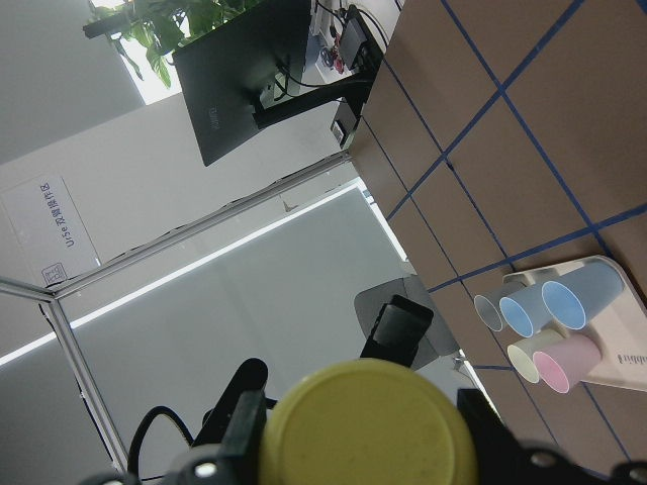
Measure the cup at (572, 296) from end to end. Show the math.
Actual span ~ 10.3 cm
Endpoints: (553, 314), (607, 265)
Apparent span = sqrt((607 - 553)**2 + (314 - 265)**2) = 73 px
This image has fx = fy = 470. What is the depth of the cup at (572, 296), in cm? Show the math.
Distance = focal length * actual span / apparent span = 470 * 10.3 / 73 = 66.3 cm
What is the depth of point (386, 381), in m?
0.13
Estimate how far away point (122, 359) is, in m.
2.38
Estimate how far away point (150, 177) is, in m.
2.57
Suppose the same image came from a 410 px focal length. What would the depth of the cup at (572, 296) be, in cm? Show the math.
Distance = focal length * actual span / apparent span = 410 * 10.3 / 73 = 57.8 cm
